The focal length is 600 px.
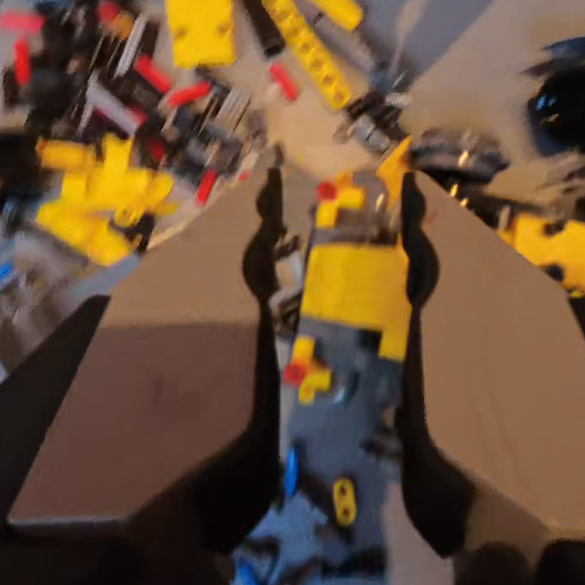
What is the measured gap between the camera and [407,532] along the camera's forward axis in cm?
24.5

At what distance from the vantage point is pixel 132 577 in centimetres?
6.9

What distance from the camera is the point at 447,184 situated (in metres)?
0.22

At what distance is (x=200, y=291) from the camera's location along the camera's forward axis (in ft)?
0.32

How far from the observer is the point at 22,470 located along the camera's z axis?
74 millimetres

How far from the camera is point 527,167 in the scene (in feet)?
0.81

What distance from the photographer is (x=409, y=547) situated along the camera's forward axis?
0.805ft

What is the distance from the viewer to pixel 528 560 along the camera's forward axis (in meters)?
0.07

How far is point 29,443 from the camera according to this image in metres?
0.08
